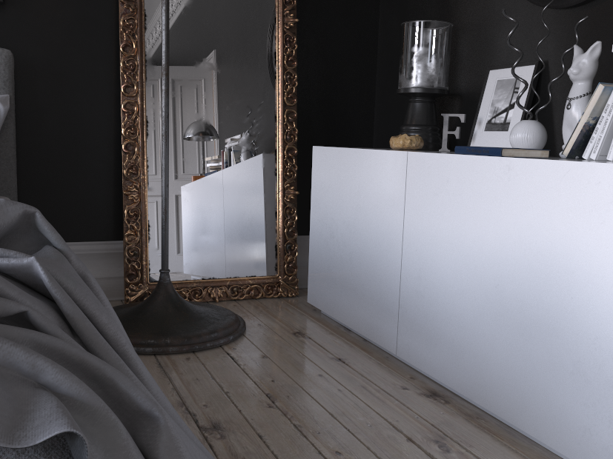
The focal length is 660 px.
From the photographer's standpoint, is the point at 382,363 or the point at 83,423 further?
the point at 382,363

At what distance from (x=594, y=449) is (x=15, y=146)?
2852 mm

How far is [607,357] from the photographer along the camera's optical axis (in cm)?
172

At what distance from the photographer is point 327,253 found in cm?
330

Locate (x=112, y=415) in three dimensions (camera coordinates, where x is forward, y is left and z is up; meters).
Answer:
(1.06, 0.31, -0.30)

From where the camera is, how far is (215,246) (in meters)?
3.66

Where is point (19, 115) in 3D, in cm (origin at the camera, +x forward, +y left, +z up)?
(335, 145, 58)

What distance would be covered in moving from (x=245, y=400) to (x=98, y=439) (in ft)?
4.28

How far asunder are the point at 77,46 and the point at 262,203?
4.17 feet

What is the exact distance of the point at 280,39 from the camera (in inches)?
147

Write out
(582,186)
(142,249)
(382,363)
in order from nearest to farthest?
1. (582,186)
2. (382,363)
3. (142,249)

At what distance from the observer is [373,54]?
409cm

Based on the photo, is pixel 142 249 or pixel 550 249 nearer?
pixel 550 249

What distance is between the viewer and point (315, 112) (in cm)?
399

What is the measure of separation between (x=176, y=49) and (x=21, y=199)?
3.68 ft

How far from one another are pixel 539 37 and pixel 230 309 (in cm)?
201

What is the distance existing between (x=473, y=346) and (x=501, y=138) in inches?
43.0

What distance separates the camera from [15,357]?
998mm

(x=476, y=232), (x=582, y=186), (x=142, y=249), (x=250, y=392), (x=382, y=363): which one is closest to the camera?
(x=582, y=186)

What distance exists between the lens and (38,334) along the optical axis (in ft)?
3.57

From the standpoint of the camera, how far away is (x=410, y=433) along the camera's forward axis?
208 centimetres

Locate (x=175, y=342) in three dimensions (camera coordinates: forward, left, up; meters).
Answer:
(2.79, 0.56, -0.48)

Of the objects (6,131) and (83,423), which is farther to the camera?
(6,131)
